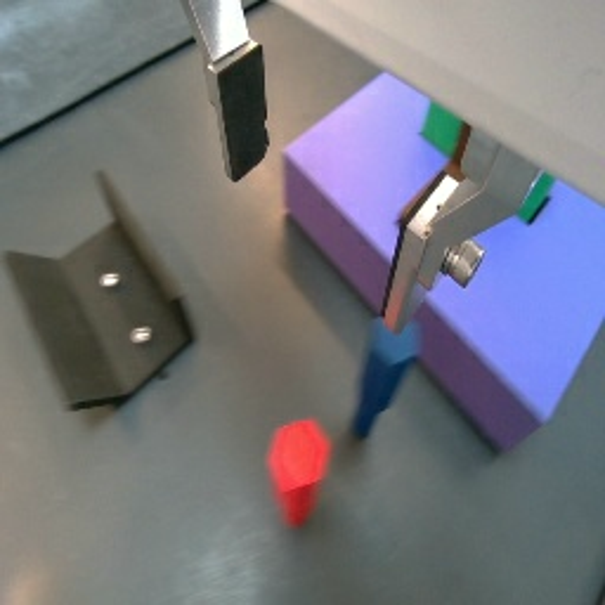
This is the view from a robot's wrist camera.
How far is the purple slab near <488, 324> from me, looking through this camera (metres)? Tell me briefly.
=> From the viewpoint of this photo, the purple slab near <488, 324> is 0.236 metres away.
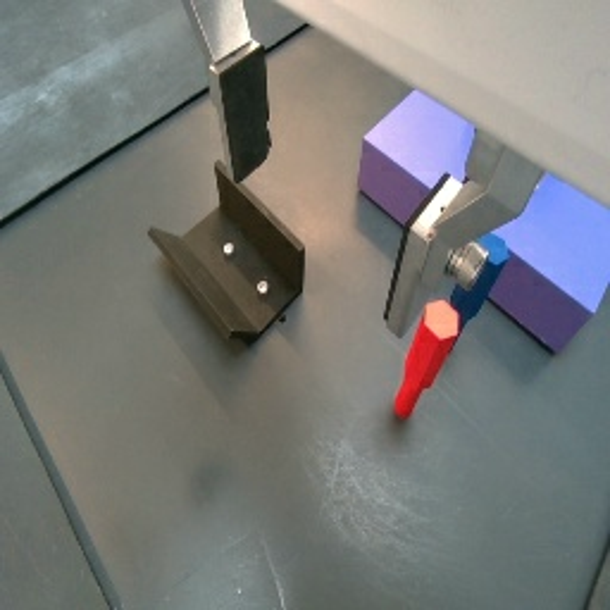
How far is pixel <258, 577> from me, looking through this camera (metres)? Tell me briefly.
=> From the viewpoint of this photo, pixel <258, 577> is 0.255 metres away.
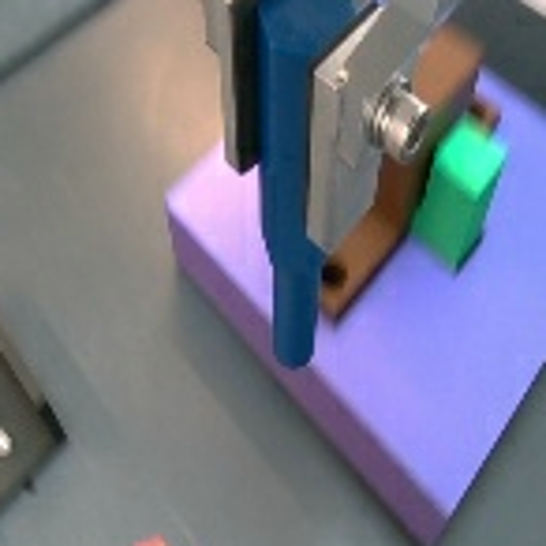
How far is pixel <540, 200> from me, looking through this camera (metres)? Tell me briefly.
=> From the viewpoint of this photo, pixel <540, 200> is 0.392 metres away.
